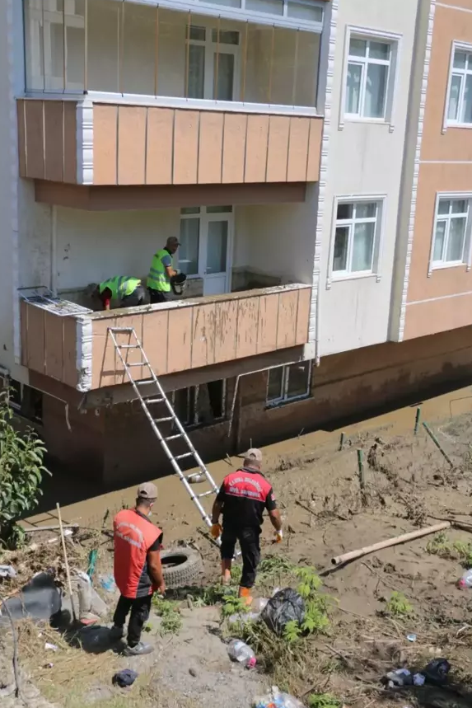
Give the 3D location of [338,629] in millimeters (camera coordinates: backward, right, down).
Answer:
(-7827, 1022, 2754)

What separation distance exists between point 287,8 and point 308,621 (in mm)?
8707

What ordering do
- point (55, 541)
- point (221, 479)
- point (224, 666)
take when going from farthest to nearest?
point (221, 479)
point (55, 541)
point (224, 666)

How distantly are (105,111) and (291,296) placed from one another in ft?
14.7

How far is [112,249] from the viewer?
40.1 feet

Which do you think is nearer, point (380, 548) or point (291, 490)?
point (380, 548)

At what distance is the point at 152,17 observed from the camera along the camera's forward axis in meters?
11.6

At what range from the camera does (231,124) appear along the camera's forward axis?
1120 centimetres

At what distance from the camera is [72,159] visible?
9.73m

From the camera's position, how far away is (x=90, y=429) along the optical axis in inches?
488

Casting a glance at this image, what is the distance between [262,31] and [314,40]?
3.45ft

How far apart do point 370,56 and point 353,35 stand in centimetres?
69

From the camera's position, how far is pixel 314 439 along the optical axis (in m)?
15.2

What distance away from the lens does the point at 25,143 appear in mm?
10380

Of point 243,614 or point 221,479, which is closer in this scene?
point 243,614

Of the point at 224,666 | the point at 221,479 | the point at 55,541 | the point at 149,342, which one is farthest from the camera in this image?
the point at 221,479

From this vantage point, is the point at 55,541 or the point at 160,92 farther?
the point at 160,92

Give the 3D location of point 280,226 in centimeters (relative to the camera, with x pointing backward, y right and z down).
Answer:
(-1353, 77, -220)

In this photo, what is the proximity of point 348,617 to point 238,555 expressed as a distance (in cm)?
205

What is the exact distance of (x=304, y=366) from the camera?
49.8ft

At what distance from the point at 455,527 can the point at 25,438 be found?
6.88 metres

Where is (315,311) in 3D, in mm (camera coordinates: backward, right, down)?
(-13366, 1361, -729)

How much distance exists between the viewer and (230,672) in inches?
274
